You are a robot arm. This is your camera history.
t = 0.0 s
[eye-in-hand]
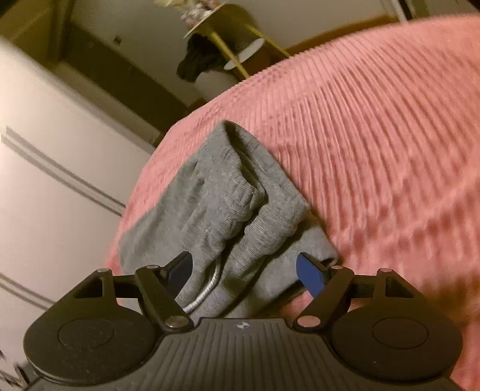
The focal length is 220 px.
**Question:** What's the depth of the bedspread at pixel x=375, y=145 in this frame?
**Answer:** 19.4 centimetres.

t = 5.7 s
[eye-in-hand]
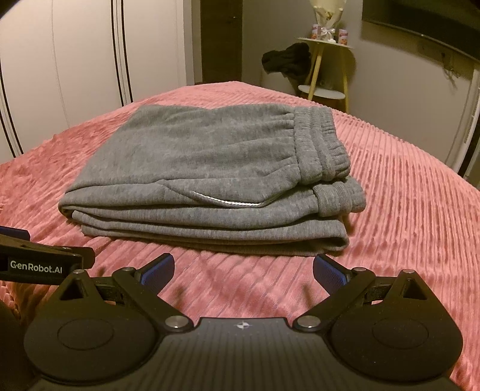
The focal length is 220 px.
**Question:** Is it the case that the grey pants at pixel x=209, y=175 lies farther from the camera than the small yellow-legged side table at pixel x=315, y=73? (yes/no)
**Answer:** No.

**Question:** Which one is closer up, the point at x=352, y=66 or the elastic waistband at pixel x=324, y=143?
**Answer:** The elastic waistband at pixel x=324, y=143.

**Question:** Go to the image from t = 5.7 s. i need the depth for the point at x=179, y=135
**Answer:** 29.4 centimetres.

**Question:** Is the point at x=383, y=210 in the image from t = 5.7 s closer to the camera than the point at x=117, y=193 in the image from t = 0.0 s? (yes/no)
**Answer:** Yes.

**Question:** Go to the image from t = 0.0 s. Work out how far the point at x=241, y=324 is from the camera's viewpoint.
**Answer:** 5.5 centimetres.

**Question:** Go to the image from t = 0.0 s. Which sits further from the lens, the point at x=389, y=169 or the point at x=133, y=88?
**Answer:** The point at x=133, y=88.

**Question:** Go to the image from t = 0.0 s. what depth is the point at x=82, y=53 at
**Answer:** 191.1 centimetres.

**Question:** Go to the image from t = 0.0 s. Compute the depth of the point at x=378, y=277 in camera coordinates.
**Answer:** 7.5 centimetres.

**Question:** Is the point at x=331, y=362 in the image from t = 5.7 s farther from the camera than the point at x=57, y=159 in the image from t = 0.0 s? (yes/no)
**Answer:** No.

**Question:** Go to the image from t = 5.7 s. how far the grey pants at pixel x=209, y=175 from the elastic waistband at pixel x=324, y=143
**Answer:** 12.6 centimetres.

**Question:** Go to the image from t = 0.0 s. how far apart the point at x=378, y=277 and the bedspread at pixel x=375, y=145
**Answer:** 16.8 centimetres.

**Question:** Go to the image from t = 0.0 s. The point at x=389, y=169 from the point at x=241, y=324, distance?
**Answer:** 19.3 centimetres.

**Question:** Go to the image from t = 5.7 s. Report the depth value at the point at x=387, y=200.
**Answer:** 24.7 centimetres.

